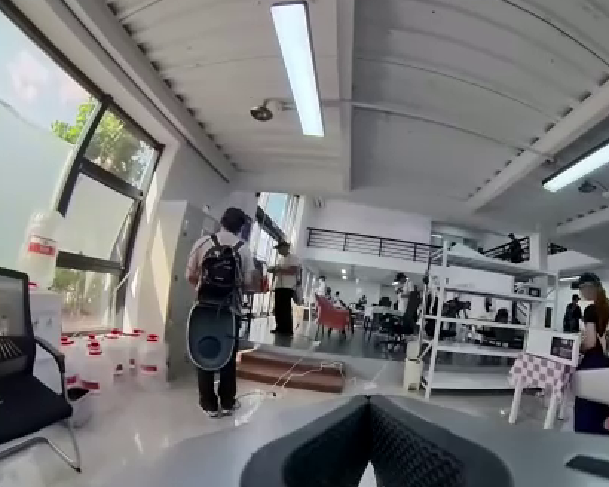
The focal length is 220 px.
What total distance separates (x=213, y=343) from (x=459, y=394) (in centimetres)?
293.8

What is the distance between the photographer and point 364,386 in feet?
7.680

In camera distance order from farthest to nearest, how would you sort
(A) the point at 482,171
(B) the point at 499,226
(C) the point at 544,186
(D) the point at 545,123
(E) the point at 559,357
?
1. (B) the point at 499,226
2. (A) the point at 482,171
3. (C) the point at 544,186
4. (D) the point at 545,123
5. (E) the point at 559,357

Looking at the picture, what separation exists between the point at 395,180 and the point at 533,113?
1.985 m

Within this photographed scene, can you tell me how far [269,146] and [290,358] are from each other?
2855 millimetres

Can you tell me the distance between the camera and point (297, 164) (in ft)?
10.980

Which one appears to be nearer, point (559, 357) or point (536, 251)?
point (559, 357)

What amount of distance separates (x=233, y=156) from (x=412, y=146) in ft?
8.170

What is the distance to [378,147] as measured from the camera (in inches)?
101.02

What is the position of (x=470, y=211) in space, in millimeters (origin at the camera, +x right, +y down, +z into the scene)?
(2524, -617, 2918)

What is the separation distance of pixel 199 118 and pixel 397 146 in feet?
7.708

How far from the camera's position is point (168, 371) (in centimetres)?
201.2

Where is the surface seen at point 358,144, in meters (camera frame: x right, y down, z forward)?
(0.599, -1.208, 2.618)

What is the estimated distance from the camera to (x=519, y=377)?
121.3 centimetres

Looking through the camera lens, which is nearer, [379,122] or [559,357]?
[559,357]

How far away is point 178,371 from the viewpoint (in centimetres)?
216.6

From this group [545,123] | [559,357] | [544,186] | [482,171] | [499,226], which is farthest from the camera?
[499,226]

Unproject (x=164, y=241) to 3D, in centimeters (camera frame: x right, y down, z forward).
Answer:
(-147.2, -6.7, 232.1)

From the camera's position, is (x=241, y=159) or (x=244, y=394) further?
(x=241, y=159)

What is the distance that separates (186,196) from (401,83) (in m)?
2.720

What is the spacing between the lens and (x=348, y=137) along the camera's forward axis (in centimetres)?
225.9

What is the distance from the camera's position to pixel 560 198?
1.893 metres

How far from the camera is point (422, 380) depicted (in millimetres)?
2296
